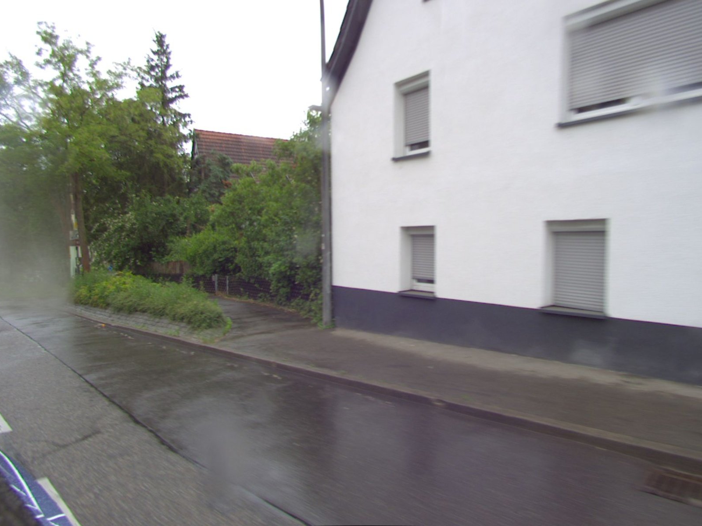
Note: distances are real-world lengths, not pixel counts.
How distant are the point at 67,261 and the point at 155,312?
68.8 meters

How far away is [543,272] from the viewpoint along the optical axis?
5.39m

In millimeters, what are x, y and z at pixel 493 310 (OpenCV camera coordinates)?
(1968, 639, 5971)

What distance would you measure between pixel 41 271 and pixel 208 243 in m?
51.1

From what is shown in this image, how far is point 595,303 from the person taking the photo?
5205 millimetres

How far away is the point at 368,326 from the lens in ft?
26.2

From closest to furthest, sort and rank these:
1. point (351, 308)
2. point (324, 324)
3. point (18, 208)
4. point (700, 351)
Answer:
point (700, 351), point (351, 308), point (324, 324), point (18, 208)

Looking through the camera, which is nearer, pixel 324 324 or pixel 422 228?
pixel 422 228

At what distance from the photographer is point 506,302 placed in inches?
229

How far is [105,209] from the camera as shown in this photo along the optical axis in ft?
92.7

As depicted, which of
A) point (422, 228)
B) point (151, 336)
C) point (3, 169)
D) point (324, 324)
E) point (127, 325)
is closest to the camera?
point (422, 228)

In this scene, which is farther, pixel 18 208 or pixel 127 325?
pixel 18 208

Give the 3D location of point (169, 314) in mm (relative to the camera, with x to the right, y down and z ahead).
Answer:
(-4183, 1152, 10279)

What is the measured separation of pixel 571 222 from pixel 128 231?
2202cm

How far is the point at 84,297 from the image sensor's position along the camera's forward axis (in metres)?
16.1

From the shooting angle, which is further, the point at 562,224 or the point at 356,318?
the point at 356,318

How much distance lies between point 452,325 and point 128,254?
20275mm

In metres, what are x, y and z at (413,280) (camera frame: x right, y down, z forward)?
(1.08, 0.30, 7.45)

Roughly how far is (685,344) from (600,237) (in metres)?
1.43

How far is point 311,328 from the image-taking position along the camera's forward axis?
1005 cm

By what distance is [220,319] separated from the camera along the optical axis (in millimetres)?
9404

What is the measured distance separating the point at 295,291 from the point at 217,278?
7072 mm

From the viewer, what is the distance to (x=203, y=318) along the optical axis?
936cm
